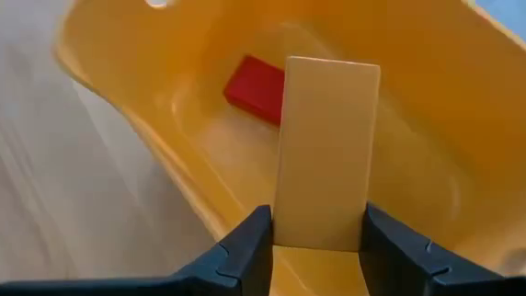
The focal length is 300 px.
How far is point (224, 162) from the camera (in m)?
0.185
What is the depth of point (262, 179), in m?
0.182
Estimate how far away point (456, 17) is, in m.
0.133
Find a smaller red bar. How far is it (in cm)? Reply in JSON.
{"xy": [254, 88], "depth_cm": 18.5}
